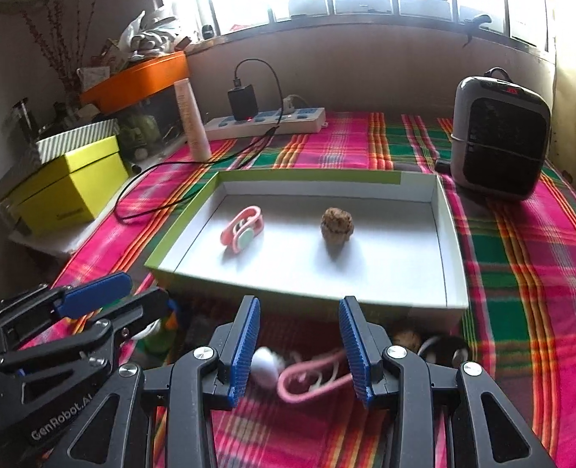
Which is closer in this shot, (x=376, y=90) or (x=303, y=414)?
(x=303, y=414)

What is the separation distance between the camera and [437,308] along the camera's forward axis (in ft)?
0.41

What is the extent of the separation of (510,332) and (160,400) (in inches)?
8.45

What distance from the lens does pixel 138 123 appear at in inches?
18.90

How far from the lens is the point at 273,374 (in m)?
0.13

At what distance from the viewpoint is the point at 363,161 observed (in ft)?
1.05

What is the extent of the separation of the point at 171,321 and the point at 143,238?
6.13 inches

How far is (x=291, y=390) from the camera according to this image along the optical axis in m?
0.13

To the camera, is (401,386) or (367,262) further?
(367,262)

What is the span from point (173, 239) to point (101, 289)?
100 mm

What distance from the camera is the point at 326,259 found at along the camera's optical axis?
21.4cm

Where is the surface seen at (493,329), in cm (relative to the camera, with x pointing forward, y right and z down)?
(13.5, 14.8, 6.9)

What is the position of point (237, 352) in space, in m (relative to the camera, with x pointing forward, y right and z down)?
(0.081, -0.017, 0.040)

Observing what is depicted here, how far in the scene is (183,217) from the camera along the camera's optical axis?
0.793ft

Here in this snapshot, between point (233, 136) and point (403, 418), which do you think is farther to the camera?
point (233, 136)

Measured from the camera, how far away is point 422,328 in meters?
0.14

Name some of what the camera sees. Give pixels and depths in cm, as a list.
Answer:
- pink looped clip (316, 377): 13.5 cm
- grey heater (501, 141): 18.4 cm
- white ball (267, 366): 13.5 cm
- brown walnut (337, 225): 20.8 cm
- shallow white tray (451, 242): 16.9 cm

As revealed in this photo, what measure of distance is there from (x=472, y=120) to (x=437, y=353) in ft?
0.73
